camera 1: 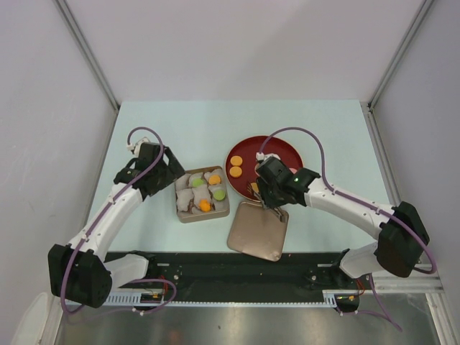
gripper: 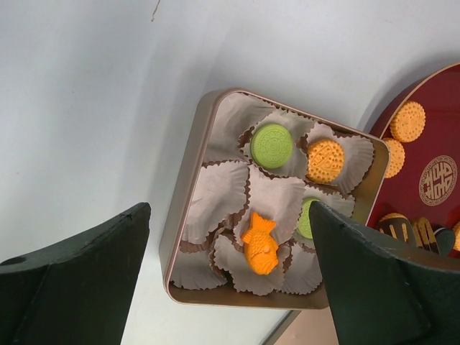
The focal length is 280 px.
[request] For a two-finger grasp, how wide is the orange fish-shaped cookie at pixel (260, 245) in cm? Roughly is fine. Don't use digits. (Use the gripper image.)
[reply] three centimetres
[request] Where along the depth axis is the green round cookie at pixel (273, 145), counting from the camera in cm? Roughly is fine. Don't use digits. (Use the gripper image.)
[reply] twenty-eight centimetres
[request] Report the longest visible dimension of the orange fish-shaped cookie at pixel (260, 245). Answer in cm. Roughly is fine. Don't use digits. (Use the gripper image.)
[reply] six centimetres
